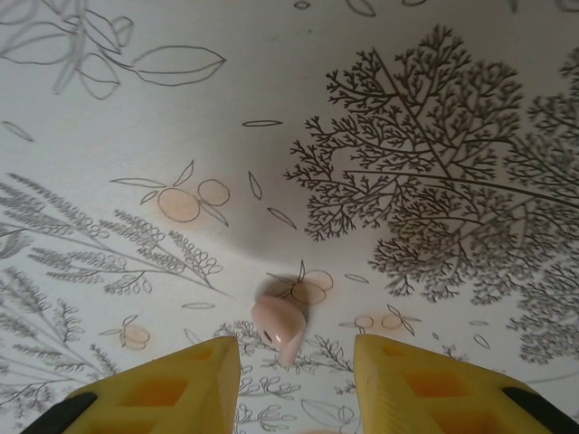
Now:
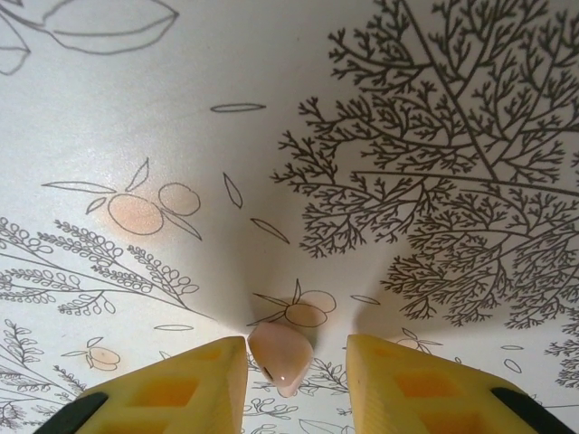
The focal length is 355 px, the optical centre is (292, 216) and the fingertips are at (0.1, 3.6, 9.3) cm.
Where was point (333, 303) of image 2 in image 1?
[330, 281]
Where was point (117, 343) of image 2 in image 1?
[148, 321]
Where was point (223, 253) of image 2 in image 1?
[244, 237]
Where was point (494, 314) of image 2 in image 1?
[461, 291]
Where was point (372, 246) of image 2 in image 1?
[360, 231]
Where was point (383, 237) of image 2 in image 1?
[368, 223]
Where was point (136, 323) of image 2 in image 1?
[167, 301]
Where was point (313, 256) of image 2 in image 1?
[315, 239]
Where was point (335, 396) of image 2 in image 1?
[333, 374]
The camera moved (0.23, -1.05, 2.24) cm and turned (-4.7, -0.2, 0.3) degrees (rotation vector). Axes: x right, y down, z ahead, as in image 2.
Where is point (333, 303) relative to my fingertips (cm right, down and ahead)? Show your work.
In image 1: (330, 281)
Lens distortion: small
Without the rotation = (330, 281) rotated by (4.7, 0.2, -0.3) degrees = (331, 251)
Parallax in y = 251 - 303 = -52 px
Pixels from centre = 251 - 216 = 35 px
Depth = (focal length · move down - pixels from centre · move ahead) / parallax = (355 · (-1.05) - 35 · 2.24) / (-52) = (-372.75 - 78.4) / (-52) = -451.15 / (-52) = 8.7 cm
Right of the camera = (x - centre x) · depth / focal length = (333 - 292) · 8.7 / 355 = 1.0 cm
Down from the camera = (y - centre y) · depth / focal length = (303 - 216) · 8.7 / 355 = 2.1 cm
From the fingertips = (right, down, depth) - fingertips = (1.0, 2.1, 8.7) - (0.1, 3.6, 9.3) = (0.9, -1.5, -0.6) cm
Is that point where the fingertips would close? maybe
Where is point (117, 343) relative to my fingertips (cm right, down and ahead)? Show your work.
In image 1: (148, 321)
Lens distortion: small
Without the rotation = (148, 321) rotated by (4.7, 0.2, -0.3) degrees = (153, 291)
Parallax in y = 291 - 343 = -52 px
Pixels from centre = 291 - 216 = 75 px
Depth = (focal length · move down - pixels from centre · move ahead) / parallax = (355 · (-1.05) - 75 · 2.24) / (-52) = (-372.75 - 168) / (-52) = -540.75 / (-52) = 10.4 cm
Right of the camera = (x - centre x) · depth / focal length = (117 - 292) · 10.4 / 355 = -5.1 cm
Down from the camera = (y - centre y) · depth / focal length = (343 - 216) · 10.4 / 355 = 3.7 cm
From the fingertips = (right, down, depth) - fingertips = (-5.1, 3.7, 10.4) - (0.1, 3.6, 9.3) = (-5.2, 0.1, 1.1) cm
Is that point where the fingertips would close? no
